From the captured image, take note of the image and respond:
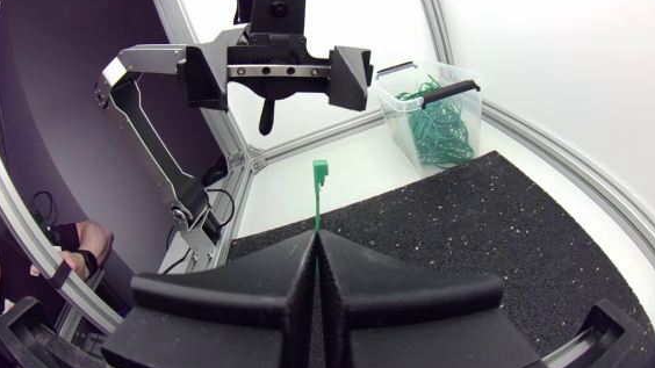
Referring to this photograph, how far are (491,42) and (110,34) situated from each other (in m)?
2.176

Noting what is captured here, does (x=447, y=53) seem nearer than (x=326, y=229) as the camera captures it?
No

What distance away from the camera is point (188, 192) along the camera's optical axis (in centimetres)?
44.3

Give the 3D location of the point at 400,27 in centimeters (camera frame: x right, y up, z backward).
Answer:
(22.2, 46.5, -67.0)

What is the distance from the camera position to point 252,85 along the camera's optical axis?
20.4 cm

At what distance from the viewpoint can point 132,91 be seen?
362mm

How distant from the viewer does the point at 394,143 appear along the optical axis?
0.672 metres

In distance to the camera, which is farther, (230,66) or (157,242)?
(157,242)

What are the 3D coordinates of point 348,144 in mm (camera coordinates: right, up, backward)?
(62, 113, -753)

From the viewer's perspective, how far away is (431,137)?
1.515 ft

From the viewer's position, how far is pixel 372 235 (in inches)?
16.63

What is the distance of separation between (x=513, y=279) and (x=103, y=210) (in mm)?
1706

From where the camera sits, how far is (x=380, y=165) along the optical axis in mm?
608

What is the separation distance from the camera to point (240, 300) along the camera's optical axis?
3.8 cm

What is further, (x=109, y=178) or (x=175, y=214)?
(x=109, y=178)

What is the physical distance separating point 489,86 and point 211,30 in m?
0.804

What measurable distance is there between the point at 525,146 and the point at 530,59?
18.9 centimetres
